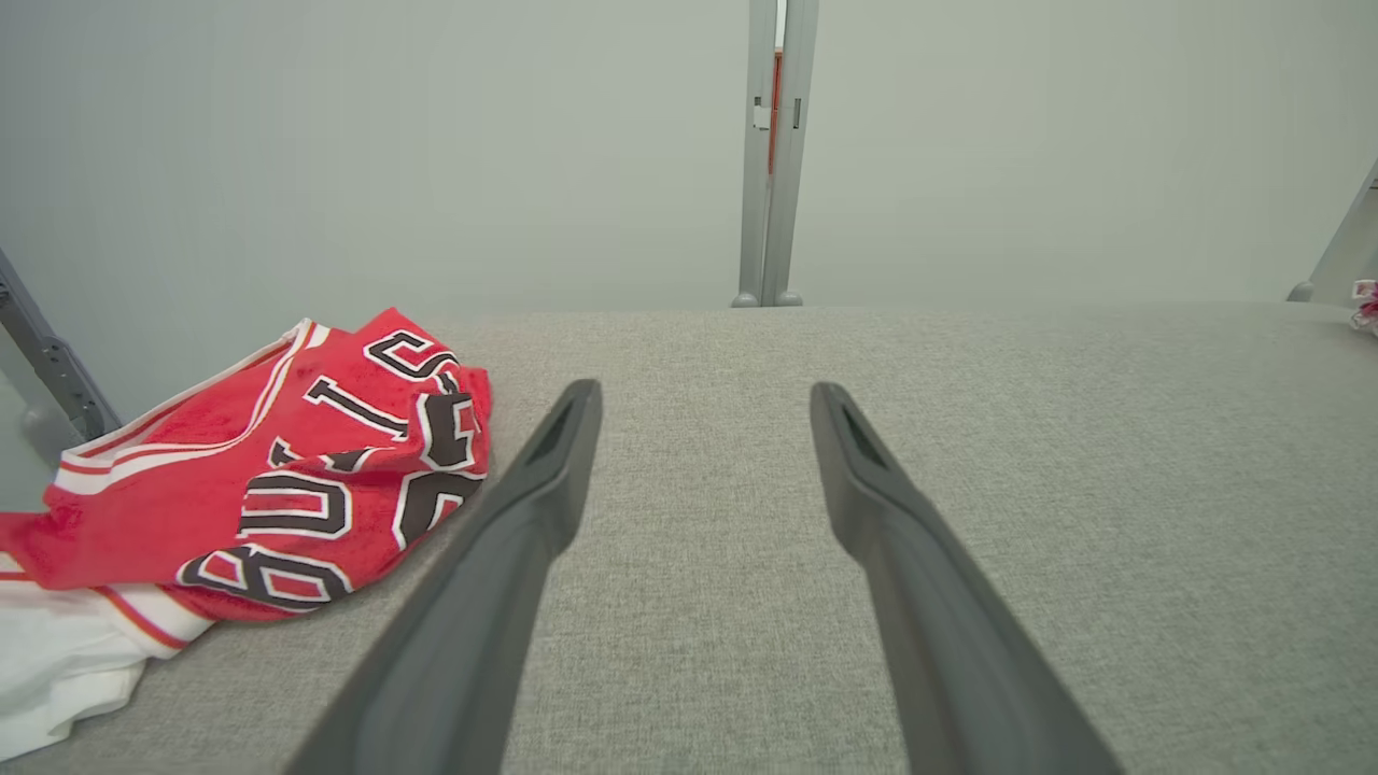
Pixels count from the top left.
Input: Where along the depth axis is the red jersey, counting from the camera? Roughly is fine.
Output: 20 centimetres
